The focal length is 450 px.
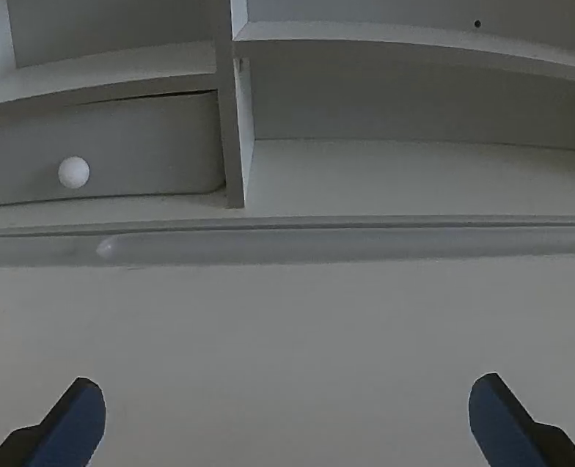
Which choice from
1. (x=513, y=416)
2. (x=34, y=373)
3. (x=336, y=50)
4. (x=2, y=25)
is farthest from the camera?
(x=2, y=25)

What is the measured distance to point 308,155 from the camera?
0.385 m

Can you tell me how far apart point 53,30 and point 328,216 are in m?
0.343

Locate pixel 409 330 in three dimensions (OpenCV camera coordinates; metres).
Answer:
(0.058, 0.045, 0.205)

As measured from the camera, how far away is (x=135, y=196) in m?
0.318

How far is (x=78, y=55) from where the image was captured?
0.397 meters

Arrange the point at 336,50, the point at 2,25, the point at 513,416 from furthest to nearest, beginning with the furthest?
the point at 2,25, the point at 336,50, the point at 513,416

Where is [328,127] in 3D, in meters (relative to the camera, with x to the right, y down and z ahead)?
(0.042, -0.107, 0.444)

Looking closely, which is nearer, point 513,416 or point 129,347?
point 513,416

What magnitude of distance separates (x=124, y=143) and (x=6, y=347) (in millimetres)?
168

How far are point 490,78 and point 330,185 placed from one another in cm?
22.9

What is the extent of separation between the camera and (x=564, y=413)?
155 mm

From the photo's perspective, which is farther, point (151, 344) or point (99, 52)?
point (99, 52)

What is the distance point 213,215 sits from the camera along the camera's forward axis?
0.295m

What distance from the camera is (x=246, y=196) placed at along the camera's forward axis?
0.312m

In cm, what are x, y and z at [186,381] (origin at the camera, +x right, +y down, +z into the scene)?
(-4.2, 6.1, 17.7)

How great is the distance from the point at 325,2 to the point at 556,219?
0.276 m

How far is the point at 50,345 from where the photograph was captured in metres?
0.192

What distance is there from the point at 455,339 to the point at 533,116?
1.140 ft

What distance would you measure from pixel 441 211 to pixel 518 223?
0.058 metres

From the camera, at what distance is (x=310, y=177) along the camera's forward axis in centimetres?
34.9

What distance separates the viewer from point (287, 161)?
0.376 m

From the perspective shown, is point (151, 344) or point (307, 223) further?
point (307, 223)
